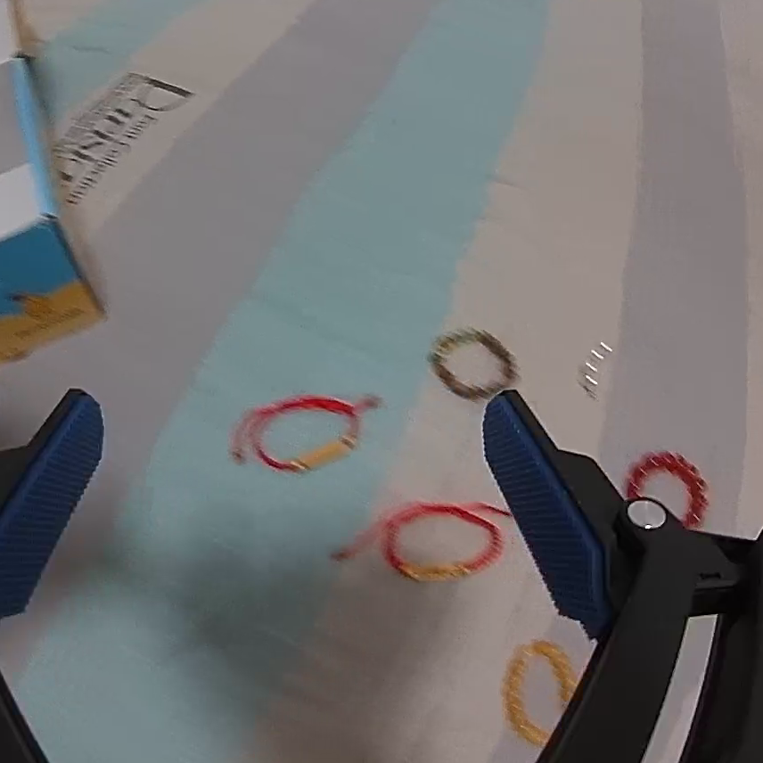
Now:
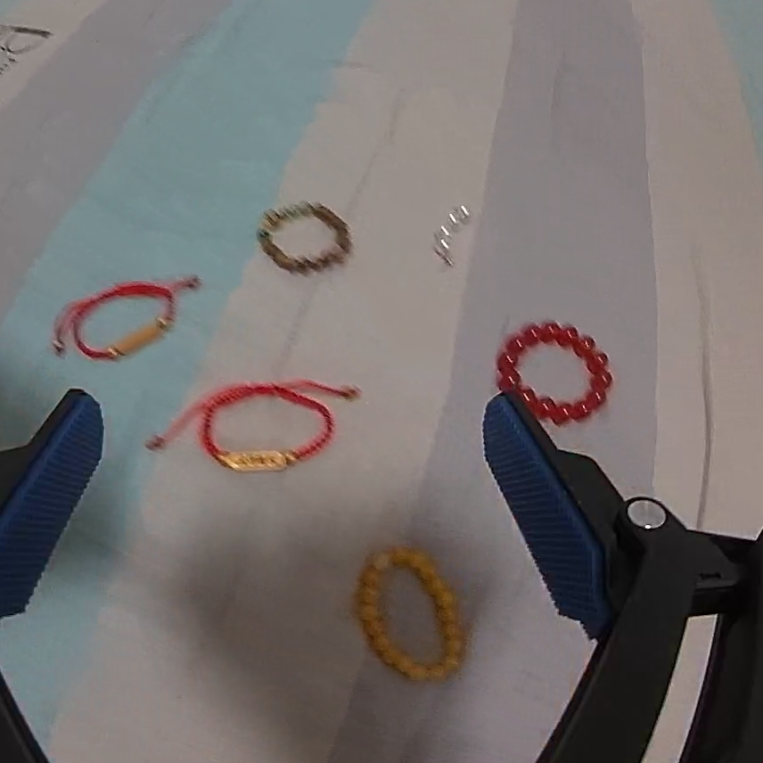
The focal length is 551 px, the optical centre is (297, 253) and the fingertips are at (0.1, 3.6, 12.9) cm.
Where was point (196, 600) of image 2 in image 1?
[370, 690]
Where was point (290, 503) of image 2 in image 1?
[459, 607]
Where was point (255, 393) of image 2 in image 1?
[433, 512]
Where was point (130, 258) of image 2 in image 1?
[309, 370]
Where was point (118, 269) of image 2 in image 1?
[297, 380]
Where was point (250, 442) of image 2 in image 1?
[428, 555]
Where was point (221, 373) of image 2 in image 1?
[403, 492]
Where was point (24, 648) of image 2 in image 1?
[183, 732]
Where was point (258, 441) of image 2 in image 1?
[435, 555]
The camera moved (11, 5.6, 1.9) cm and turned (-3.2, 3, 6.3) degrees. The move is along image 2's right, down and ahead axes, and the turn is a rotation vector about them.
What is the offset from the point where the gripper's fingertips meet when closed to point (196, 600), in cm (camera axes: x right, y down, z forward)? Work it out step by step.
Same point in image 1: (370, 690)
Lens distortion: too large to triangulate
Depth by eye ≈ 24.5 cm
Right of the camera ≈ -5.4 cm
Down from the camera ≈ 18.3 cm
Offset = (right, down, depth) − fingertips = (-5.4, 18.3, 24.5) − (0.1, 3.6, 12.9) = (-5.5, 14.7, 11.6) cm
Between the fingers? no
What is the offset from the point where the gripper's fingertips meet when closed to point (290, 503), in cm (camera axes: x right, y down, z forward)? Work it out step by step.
Same point in image 1: (459, 607)
Lens distortion: too large to triangulate
Depth by eye ≈ 27.2 cm
Right of the camera ≈ -0.4 cm
Down from the camera ≈ 13.3 cm
Offset = (right, down, depth) − fingertips = (-0.4, 13.3, 27.2) − (0.1, 3.6, 12.9) = (-0.5, 9.7, 14.3) cm
Between the fingers? no
